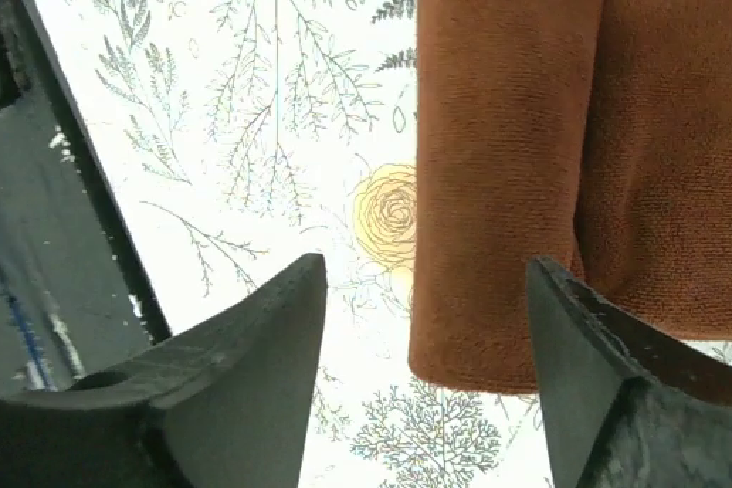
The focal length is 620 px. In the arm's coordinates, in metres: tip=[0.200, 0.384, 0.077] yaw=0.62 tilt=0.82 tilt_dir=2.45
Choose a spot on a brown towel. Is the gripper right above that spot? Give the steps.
Brown towel: pixel (684, 108)
Spot straight below the gripper: (448, 248)
Gap right in the image ≈ 0.066 m
Gap up in the image ≈ 0.040 m
Image right, in the arm's axes = (cos(yaw), sin(yaw)) = (cos(0.62), sin(0.62)) = (0.814, 0.581)
Image up, in the arm's axes = (-sin(yaw), cos(yaw)) = (-0.581, 0.814)
Move = gap right × image right + gap up × image up = 0.066 × (0.814, 0.581) + 0.040 × (-0.581, 0.814) = (0.030, 0.071) m
Target = tip + move = (0.200, 0.384) + (0.030, 0.071) = (0.230, 0.455) m
Length of the move = √(0.030² + 0.071²) = 0.077 m
Lined up (within 0.02 m)? 0.077 ≥ 0.02, so no
